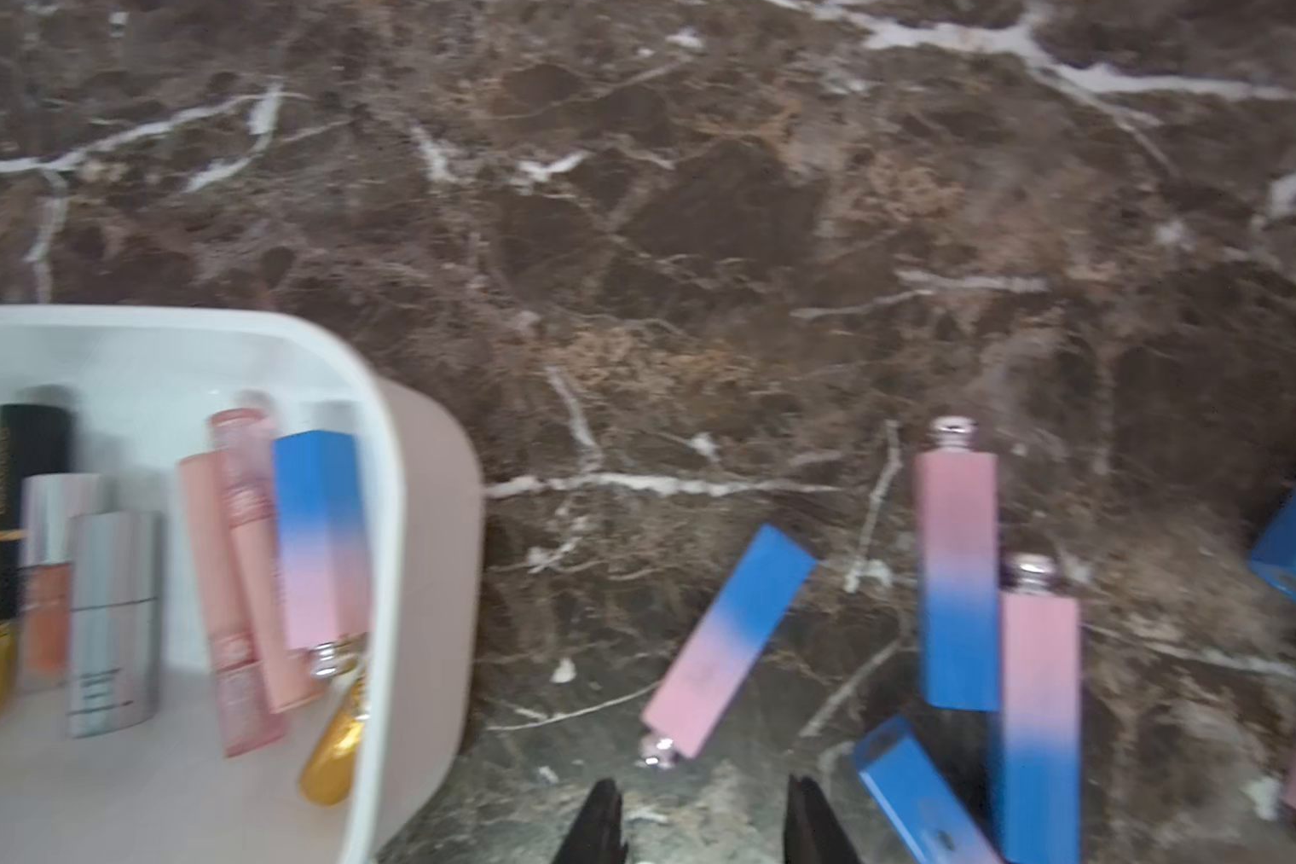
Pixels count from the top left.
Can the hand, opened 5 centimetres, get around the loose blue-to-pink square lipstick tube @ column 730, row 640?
Yes
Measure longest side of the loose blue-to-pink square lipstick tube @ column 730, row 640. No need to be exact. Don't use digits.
Eight centimetres
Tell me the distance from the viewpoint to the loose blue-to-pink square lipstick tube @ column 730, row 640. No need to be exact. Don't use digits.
Eighteen centimetres
